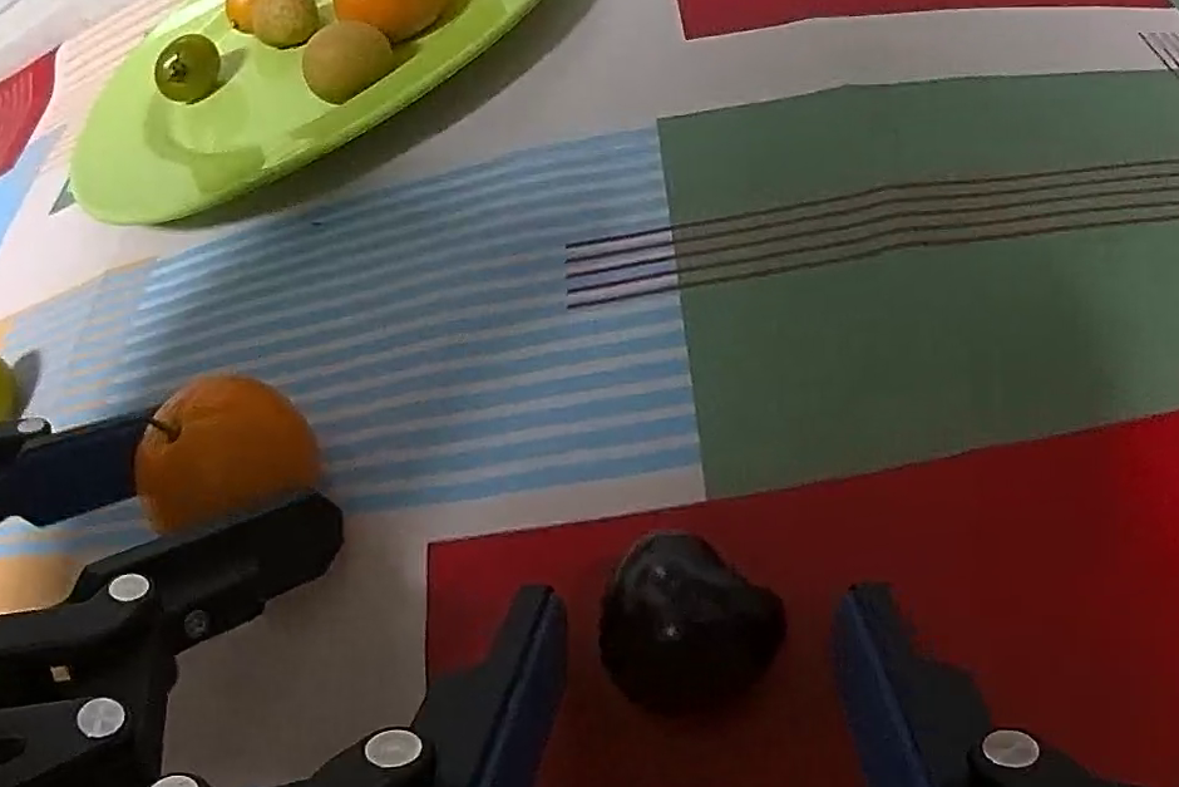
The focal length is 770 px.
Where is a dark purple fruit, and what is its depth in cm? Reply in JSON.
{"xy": [690, 618], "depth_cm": 10.7}
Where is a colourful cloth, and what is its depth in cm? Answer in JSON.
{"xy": [941, 235], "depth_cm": 16.6}
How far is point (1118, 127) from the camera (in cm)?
17.9
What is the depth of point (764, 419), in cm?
14.8
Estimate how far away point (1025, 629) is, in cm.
12.1
